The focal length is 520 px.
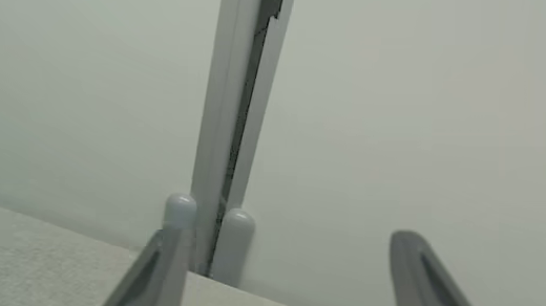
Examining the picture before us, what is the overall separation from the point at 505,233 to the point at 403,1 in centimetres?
25.6

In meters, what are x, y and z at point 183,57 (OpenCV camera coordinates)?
(-0.089, -0.094, 0.523)

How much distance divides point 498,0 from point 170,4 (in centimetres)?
29.4

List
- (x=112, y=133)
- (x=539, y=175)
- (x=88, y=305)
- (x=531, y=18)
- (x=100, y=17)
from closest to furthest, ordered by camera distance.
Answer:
(x=88, y=305)
(x=531, y=18)
(x=539, y=175)
(x=100, y=17)
(x=112, y=133)

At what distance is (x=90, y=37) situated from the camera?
0.540 metres

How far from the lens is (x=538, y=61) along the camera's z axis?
0.447 meters

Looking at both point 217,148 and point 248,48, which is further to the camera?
point 217,148

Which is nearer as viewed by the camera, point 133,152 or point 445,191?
point 445,191

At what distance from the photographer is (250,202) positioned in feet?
1.912

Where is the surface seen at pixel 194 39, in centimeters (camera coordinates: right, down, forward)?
(-7.6, -10.9, 51.4)

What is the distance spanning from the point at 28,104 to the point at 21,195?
13.0cm

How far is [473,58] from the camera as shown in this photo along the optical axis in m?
0.460

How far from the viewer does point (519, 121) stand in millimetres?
470

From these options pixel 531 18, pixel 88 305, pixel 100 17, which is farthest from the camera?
pixel 100 17

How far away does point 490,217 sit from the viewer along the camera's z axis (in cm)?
51.2

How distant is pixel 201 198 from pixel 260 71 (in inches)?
6.58

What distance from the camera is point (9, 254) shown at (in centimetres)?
30.2

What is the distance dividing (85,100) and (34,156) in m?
0.114

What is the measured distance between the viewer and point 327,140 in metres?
0.526

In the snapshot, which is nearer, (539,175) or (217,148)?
(539,175)

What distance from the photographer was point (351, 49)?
485 mm

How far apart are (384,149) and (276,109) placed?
116 mm

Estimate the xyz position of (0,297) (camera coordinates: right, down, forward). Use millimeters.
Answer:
(-144, 76, 265)
